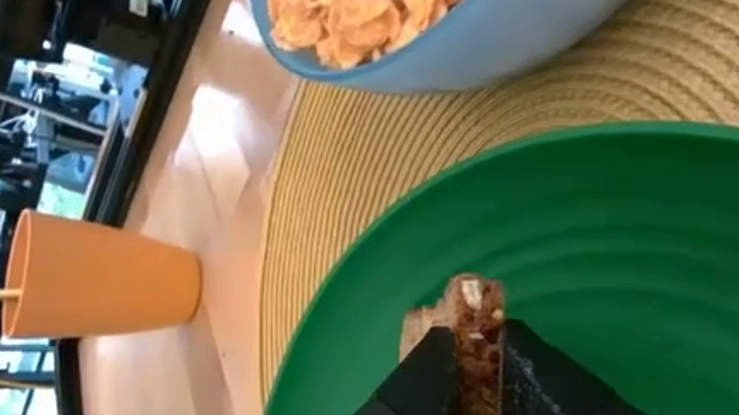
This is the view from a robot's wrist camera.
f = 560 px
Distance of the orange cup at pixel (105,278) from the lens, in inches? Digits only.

13.7

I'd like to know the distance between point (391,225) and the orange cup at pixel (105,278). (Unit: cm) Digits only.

24.1

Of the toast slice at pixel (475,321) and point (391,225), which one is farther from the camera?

point (391,225)

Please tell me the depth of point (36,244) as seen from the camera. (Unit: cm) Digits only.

33.4

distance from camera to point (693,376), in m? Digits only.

0.122

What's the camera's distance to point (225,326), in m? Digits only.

0.357

